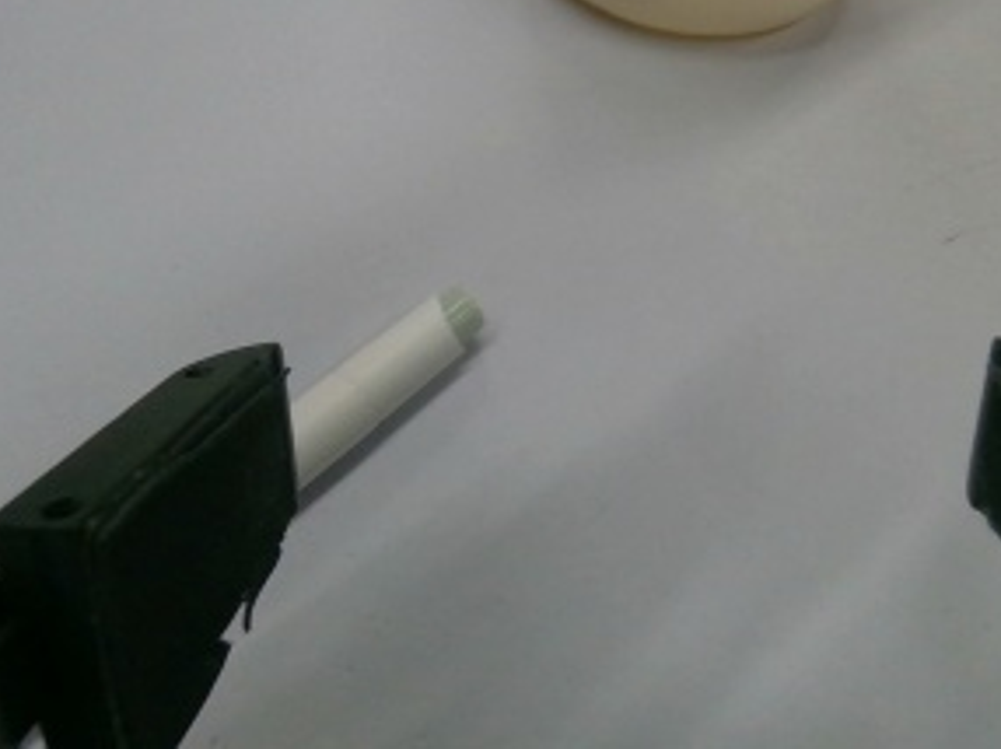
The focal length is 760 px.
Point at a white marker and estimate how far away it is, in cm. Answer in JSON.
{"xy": [411, 355], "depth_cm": 14.2}
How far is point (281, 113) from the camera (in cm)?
18.9
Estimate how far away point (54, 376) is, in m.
0.15
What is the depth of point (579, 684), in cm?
12.1
